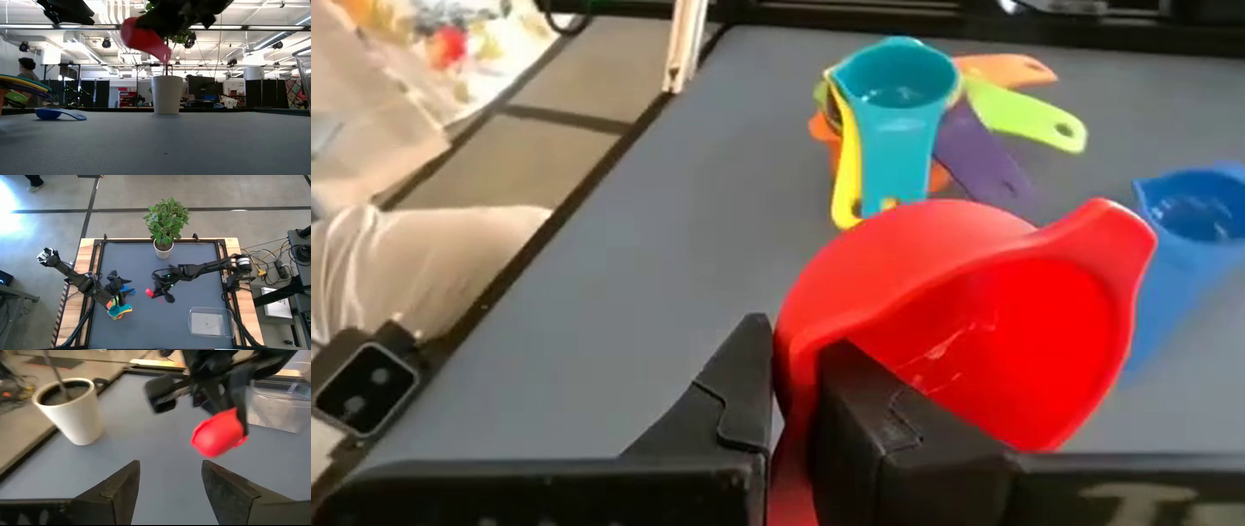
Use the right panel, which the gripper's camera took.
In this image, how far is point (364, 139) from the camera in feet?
6.622

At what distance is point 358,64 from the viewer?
6.280 ft

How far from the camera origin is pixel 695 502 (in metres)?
0.036

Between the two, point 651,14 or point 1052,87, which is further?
point 651,14

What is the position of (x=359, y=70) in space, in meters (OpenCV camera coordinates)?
(-1.522, -0.704, 1.926)

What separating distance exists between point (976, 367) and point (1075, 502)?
0.089 meters

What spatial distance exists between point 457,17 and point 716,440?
2634mm

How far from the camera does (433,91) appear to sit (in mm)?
2174

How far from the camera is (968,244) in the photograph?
0.302 ft

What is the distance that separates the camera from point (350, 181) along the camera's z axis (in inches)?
79.82

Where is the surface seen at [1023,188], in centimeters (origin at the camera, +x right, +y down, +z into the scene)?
(11.6, -3.6, 27.6)

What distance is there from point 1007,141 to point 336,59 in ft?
7.706

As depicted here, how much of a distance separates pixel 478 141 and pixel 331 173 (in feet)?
1.728

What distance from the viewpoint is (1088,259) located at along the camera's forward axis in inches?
3.81

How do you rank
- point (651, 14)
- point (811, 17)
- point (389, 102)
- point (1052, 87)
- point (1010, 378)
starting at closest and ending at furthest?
1. point (1010, 378)
2. point (1052, 87)
3. point (811, 17)
4. point (651, 14)
5. point (389, 102)

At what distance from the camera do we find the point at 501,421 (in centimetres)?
30.2

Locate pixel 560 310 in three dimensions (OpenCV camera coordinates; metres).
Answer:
(-0.136, 0.030, 0.344)

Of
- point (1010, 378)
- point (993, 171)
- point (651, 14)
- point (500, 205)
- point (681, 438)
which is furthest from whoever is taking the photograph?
point (500, 205)

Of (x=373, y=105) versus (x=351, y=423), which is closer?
(x=351, y=423)

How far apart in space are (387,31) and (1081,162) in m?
2.413

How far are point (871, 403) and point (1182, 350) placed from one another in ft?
0.846

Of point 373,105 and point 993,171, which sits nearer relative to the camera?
point 993,171

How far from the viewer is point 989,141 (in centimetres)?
28.3
